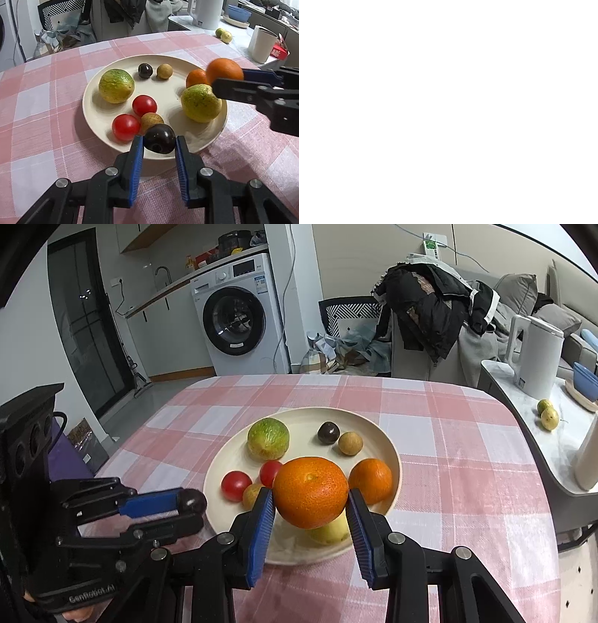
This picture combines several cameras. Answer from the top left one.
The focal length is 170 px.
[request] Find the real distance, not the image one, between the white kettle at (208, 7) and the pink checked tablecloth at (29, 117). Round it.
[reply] 82 cm
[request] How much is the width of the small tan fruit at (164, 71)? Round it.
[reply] 3 cm
